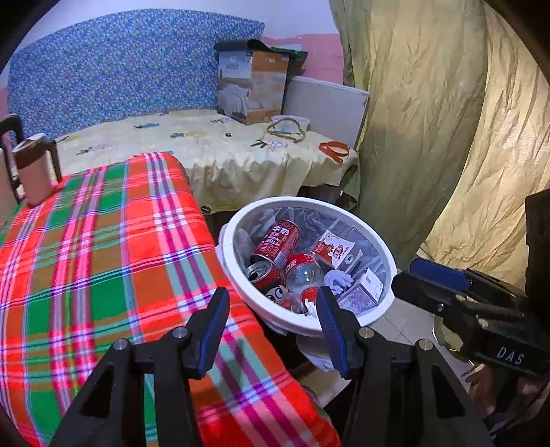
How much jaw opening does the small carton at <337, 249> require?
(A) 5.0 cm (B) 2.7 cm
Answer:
(A)
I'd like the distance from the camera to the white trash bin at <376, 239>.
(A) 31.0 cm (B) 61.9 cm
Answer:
(A)
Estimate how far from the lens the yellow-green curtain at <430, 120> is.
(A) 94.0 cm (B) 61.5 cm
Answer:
(B)
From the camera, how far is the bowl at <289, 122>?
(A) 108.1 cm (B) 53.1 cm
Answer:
(A)
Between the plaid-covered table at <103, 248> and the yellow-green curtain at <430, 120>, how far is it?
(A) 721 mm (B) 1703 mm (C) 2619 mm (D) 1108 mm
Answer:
(D)
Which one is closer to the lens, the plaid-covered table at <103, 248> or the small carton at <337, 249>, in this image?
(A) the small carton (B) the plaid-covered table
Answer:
(B)
